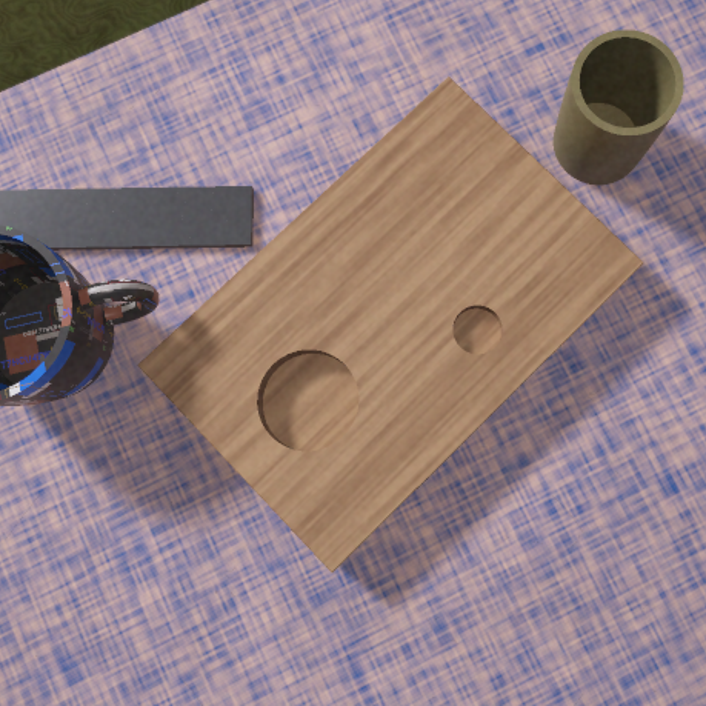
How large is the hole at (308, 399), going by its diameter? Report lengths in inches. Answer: 2
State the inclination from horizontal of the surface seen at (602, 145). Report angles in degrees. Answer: 89
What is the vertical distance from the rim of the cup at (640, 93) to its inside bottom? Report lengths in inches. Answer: 3
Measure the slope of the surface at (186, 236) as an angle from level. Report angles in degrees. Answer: 0
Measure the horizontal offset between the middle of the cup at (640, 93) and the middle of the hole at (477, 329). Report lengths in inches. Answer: 5
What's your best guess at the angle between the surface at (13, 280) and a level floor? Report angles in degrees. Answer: 81
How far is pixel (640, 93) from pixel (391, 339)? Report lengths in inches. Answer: 7
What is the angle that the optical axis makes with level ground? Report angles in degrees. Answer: 81
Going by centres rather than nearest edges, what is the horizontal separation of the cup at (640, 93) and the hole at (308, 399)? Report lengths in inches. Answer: 8
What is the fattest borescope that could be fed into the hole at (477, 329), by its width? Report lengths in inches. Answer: 1
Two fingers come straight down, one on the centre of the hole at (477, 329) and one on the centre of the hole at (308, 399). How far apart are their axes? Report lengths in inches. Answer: 4
